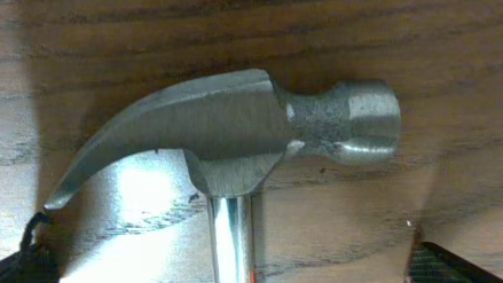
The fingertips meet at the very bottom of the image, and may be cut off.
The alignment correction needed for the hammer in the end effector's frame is 0.1 inches to the right and 1.8 inches up.
